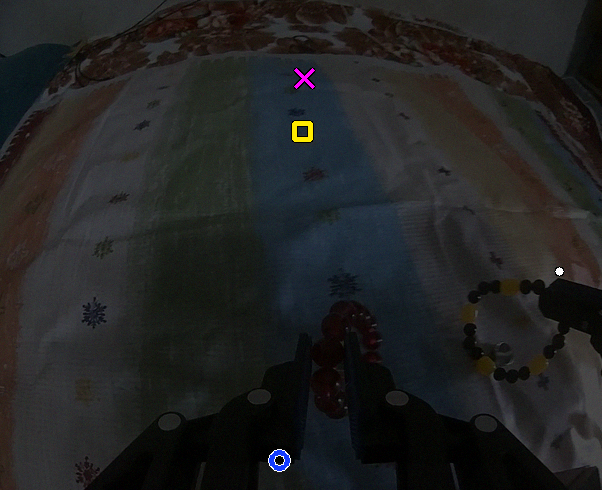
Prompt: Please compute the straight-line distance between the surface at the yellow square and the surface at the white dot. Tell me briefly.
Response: The distance is about 33 cm.

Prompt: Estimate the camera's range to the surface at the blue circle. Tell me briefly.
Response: About 6 cm.

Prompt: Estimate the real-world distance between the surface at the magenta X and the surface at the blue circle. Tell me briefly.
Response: My estimate is 45 cm.

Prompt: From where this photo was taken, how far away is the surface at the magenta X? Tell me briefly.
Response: It's about 39 cm away.

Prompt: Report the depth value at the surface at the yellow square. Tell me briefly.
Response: About 31 cm.

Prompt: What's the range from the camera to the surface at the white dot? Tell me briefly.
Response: I'd say 22 cm.

